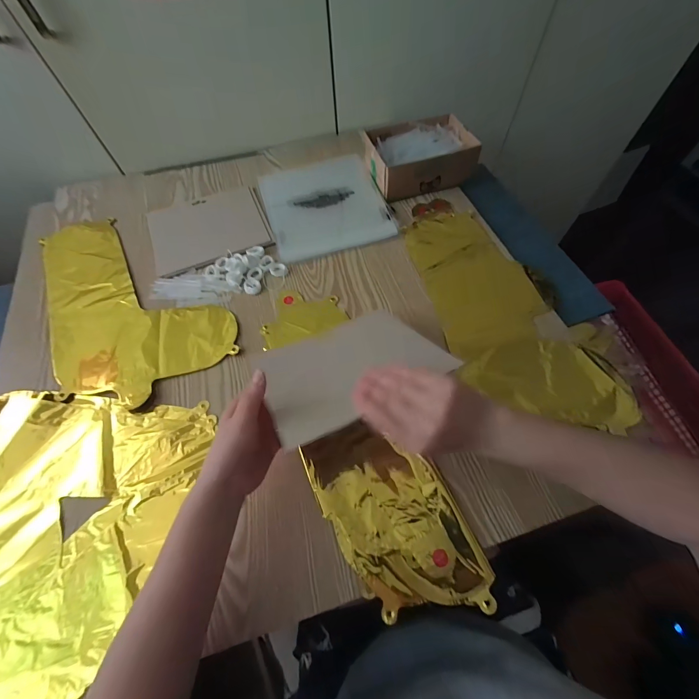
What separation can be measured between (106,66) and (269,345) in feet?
1.826

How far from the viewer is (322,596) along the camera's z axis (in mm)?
336

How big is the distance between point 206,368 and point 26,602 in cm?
29.6

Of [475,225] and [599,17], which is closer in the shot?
[475,225]

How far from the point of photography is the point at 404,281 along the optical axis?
51.6 cm

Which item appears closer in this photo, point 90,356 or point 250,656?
point 90,356

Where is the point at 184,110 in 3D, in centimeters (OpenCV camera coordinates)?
(-31.0, -45.3, 60.3)

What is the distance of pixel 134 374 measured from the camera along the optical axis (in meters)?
0.454

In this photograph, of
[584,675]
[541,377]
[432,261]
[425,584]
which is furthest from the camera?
[584,675]

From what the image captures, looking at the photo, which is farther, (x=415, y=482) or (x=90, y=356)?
(x=90, y=356)

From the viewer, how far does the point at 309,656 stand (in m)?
0.449

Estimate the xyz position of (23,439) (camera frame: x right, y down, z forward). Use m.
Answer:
(-0.418, 0.114, 0.425)

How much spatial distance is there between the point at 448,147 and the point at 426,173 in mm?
59

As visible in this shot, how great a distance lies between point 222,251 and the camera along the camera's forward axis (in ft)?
1.838

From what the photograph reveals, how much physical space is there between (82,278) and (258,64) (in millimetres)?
495

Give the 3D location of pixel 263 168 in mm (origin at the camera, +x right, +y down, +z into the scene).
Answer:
(-181, -384, 678)

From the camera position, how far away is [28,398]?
439 millimetres

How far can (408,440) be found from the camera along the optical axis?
271 millimetres

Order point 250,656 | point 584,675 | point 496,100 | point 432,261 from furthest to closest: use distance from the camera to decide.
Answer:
1. point 496,100
2. point 250,656
3. point 584,675
4. point 432,261

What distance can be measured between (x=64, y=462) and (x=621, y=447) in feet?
2.027

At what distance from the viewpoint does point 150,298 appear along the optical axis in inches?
20.58

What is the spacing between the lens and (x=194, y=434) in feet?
1.380

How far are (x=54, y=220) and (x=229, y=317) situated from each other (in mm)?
438
